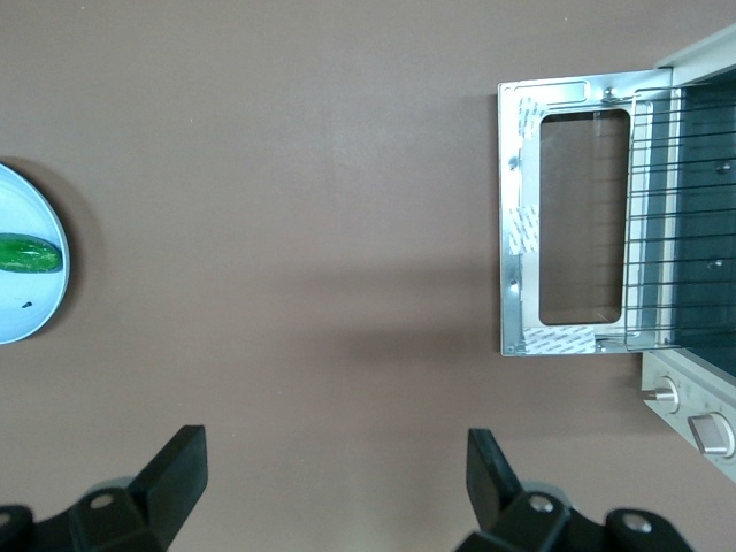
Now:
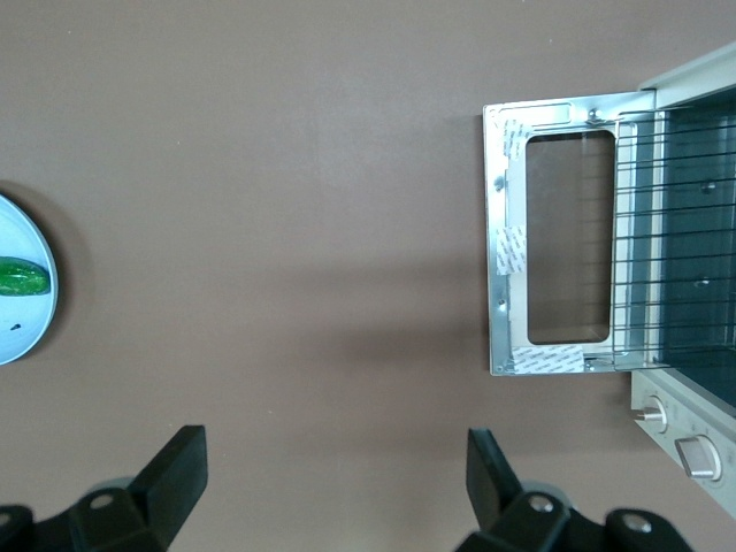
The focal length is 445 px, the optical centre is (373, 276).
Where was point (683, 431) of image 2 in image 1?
[696, 410]
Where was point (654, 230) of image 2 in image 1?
[668, 210]
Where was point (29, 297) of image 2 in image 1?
[41, 274]
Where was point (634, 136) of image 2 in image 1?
[650, 113]
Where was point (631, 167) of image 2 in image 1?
[647, 145]
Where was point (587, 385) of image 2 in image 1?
[597, 367]
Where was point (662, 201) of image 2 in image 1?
[677, 180]
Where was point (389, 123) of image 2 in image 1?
[402, 102]
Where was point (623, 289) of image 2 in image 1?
[636, 269]
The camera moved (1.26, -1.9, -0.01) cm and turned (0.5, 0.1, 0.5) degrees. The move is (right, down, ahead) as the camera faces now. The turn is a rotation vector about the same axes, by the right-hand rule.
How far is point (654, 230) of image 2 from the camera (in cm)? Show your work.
Same point in image 1: (668, 210)
Lens distortion: small
Without the rotation = (668, 210) rotated by (-0.5, -0.1, -0.5) degrees = (666, 211)
Shift in y = 211 − 230 = -19 px
Pixels from centre = 211 − 276 = -65 px
Depth = (focal length × move down − pixels from centre × move ahead) ÷ shift = (445 × (-1.9) − (-65) × (-0.01)) ÷ (-19) = (-845.5 − 0.65) ÷ (-19) = -846.15 ÷ (-19) = 44.5 cm
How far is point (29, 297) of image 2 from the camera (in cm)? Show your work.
Same point in image 1: (41, 274)
Lens distortion: small
Without the rotation = (41, 274) rotated by (-0.5, -0.1, -0.5) degrees = (40, 281)
Shift in y = 281 − 297 = -16 px
Pixels from centre = 281 − 276 = 5 px
Depth = (focal length × move down − pixels from centre × move ahead) ÷ shift = (445 × (-1.9) − 5 × (-0.01)) ÷ (-16) = (-845.5 − (-0.05)) ÷ (-16) = -845.45 ÷ (-16) = 52.8 cm
